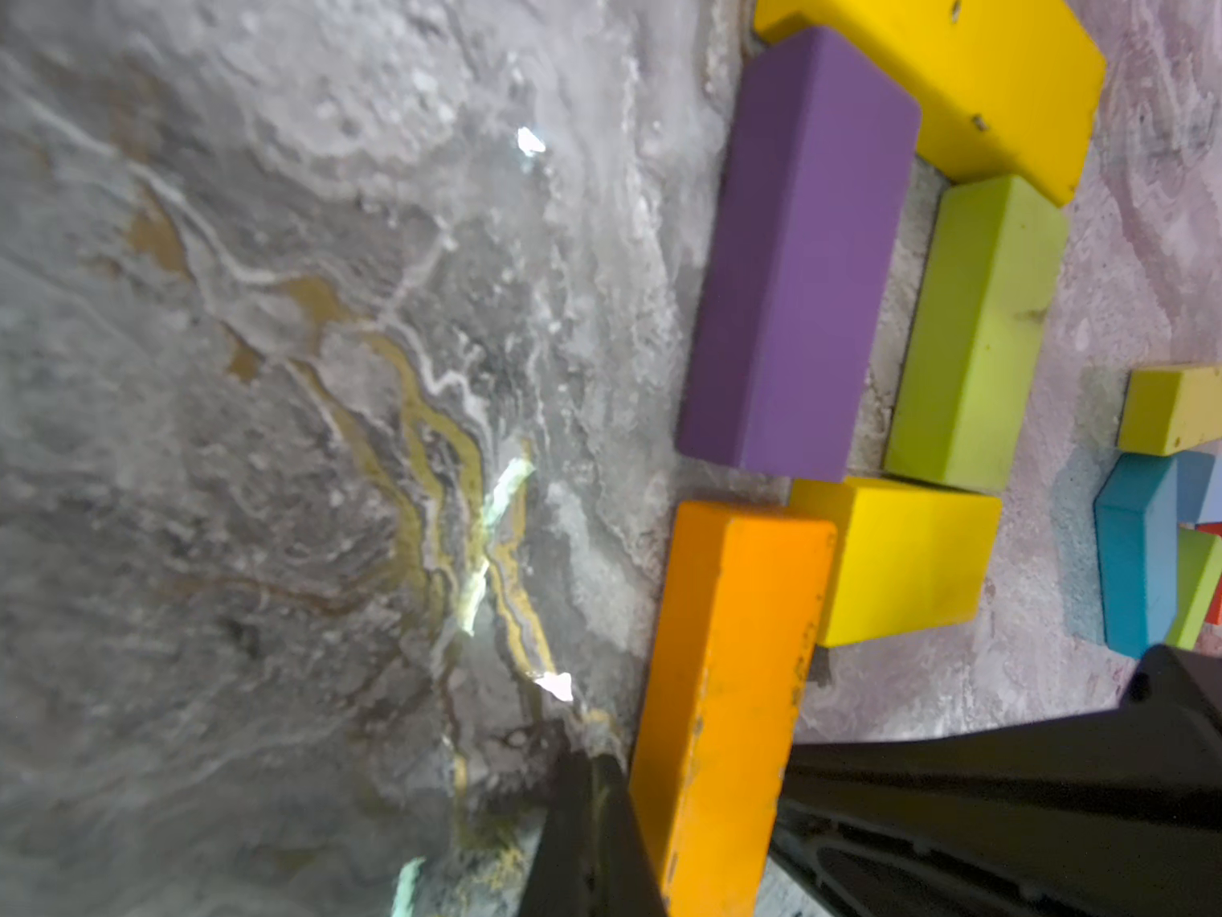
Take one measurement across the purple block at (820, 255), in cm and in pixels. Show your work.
Physical span ≈ 3.1 cm
Endpoints: (713, 235), (888, 268)
Apparent span = √((888 − 713)² + (268 − 235)²) = 178 px
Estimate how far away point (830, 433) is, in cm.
9.2
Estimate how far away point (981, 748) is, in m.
0.10
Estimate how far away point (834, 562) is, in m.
0.10
